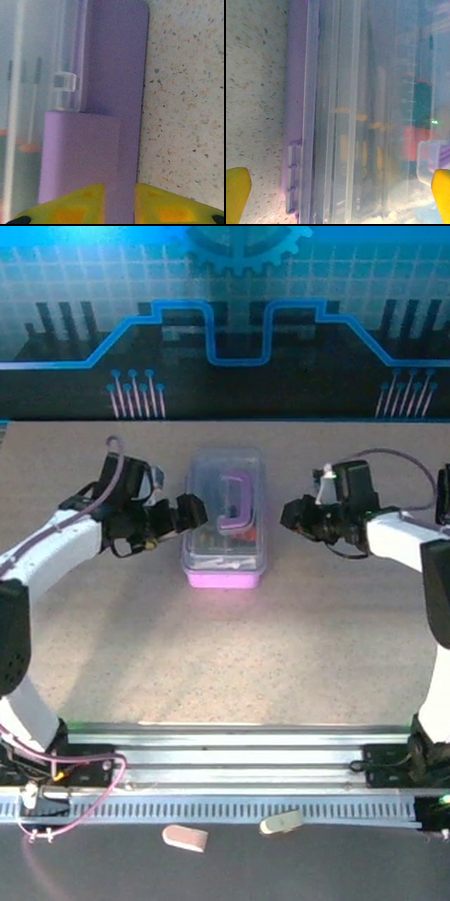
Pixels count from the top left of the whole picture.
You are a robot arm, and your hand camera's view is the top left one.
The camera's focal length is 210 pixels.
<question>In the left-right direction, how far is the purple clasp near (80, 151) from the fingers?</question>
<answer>left: 20 mm</answer>
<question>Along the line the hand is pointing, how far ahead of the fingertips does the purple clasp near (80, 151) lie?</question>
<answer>23 mm</answer>
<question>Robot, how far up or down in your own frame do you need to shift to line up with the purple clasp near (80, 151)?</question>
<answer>up: 6 mm</answer>
